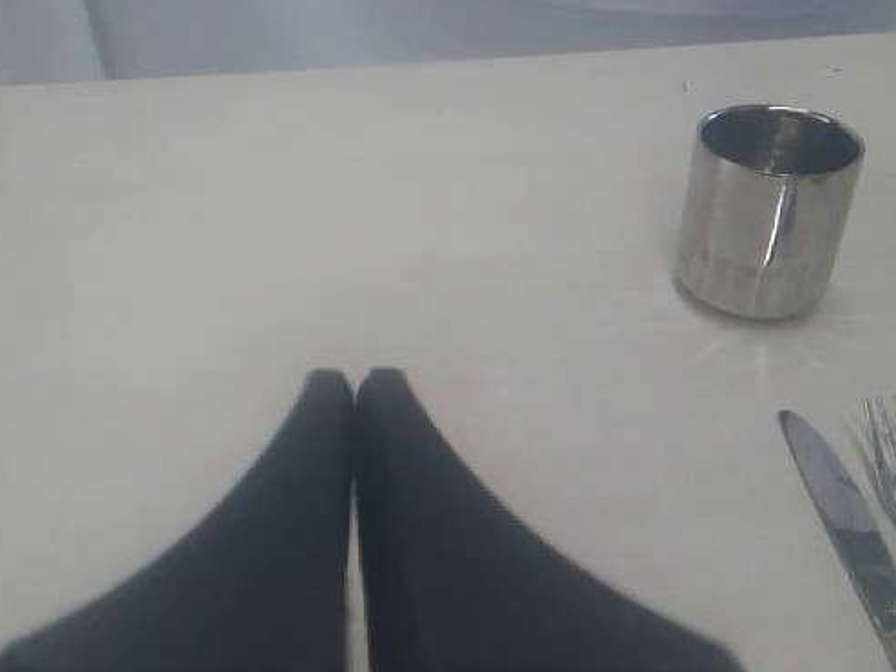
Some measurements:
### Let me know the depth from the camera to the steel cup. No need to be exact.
376 mm.

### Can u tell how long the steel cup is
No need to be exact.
100 mm.

